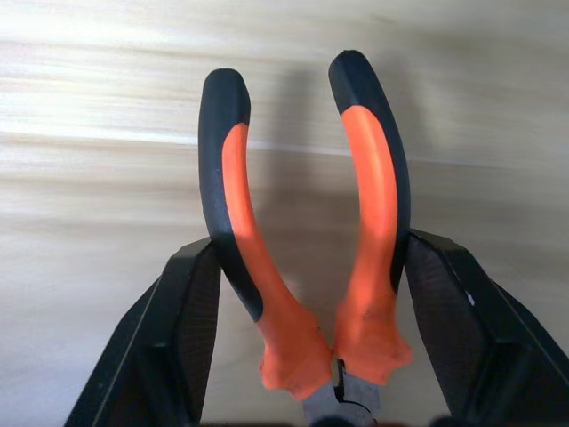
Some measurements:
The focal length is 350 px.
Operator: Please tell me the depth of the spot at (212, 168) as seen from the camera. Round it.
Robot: The distance from the camera to the spot at (212, 168) is 9 cm.
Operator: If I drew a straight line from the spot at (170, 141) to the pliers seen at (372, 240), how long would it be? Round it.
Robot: The vector from the spot at (170, 141) to the pliers seen at (372, 240) has a length of 9 cm.
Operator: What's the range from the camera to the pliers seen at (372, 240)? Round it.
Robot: The depth of the pliers seen at (372, 240) is 9 cm.
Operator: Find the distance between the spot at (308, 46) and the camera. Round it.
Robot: From the lens, the spot at (308, 46) is about 14 cm away.
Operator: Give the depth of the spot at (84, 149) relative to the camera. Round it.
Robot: The distance between the lens and the spot at (84, 149) is 13 cm.
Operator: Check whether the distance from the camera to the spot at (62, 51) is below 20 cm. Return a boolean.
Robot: true
